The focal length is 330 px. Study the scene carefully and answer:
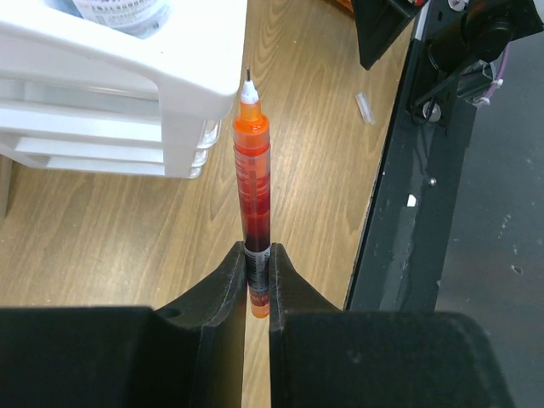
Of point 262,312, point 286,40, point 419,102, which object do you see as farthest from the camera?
point 419,102

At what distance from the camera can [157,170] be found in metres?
0.337

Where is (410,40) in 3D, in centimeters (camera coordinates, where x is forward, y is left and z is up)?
(47.0, -19.4, 23.9)

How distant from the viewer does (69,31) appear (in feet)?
0.348

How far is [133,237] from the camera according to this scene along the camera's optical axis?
1.128 ft

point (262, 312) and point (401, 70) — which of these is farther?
point (401, 70)

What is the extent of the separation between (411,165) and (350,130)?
101mm

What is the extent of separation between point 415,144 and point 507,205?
0.603 feet

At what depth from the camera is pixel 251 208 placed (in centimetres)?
10.4

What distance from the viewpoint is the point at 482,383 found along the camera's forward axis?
29 mm

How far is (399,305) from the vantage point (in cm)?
43.1

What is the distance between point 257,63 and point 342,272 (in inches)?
10.79

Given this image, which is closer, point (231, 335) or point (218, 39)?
point (231, 335)

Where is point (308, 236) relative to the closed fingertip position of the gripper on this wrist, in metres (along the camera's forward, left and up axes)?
(0.252, -0.048, -0.016)

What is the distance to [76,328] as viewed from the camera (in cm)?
3.3

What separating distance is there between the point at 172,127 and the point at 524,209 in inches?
21.60

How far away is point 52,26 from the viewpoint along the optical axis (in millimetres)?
104

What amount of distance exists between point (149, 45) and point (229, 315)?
101mm

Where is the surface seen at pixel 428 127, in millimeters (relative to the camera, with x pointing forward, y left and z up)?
(464, -217, 112)

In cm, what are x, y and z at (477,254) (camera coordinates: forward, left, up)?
(47.4, -29.1, -6.7)

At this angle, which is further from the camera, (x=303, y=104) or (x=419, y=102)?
(x=419, y=102)

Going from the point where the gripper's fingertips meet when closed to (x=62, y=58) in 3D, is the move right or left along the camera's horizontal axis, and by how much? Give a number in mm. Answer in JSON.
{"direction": "left", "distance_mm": 69}

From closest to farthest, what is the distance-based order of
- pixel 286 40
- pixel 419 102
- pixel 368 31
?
1. pixel 368 31
2. pixel 286 40
3. pixel 419 102

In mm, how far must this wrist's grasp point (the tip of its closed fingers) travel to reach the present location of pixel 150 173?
235

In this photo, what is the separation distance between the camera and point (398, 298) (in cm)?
43.1

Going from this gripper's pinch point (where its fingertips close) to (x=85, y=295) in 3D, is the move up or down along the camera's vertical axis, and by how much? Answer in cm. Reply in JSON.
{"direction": "down", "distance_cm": 6.8}

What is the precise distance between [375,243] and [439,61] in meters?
0.264
